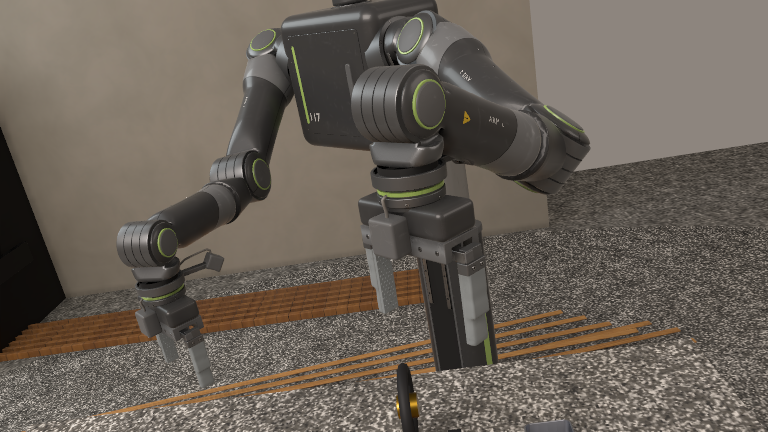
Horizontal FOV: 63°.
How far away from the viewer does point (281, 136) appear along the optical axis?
355.2 cm

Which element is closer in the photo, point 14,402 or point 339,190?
point 14,402

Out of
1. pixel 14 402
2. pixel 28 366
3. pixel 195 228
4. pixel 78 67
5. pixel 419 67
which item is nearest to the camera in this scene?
pixel 419 67

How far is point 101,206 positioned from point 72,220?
210mm

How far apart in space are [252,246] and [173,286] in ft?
9.57

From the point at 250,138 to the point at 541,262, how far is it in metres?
2.38

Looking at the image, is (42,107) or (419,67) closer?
(419,67)

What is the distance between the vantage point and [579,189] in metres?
4.19

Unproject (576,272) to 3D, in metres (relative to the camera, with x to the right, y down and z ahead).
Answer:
(0.950, 0.279, 3.114)

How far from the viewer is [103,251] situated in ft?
12.56

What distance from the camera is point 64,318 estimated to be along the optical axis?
3657mm

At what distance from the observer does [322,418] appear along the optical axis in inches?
43.13

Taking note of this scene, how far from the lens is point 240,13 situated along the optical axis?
10.920ft

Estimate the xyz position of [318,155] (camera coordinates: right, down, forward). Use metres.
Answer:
(-0.372, -0.344, 3.584)

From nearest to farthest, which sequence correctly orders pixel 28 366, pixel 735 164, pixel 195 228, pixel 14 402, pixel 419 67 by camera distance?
pixel 419 67
pixel 195 228
pixel 14 402
pixel 28 366
pixel 735 164

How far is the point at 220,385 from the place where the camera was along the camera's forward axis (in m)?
2.71

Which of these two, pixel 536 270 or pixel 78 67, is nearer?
pixel 536 270

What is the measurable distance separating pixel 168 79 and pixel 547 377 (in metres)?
2.96

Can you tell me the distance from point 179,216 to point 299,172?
2692 mm

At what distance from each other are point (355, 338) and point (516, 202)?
4.396 ft

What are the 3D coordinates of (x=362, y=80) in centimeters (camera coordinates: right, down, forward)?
(-1.9, -11.8, 54.8)

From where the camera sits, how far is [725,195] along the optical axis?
3685mm

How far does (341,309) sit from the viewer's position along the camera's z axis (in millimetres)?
3114
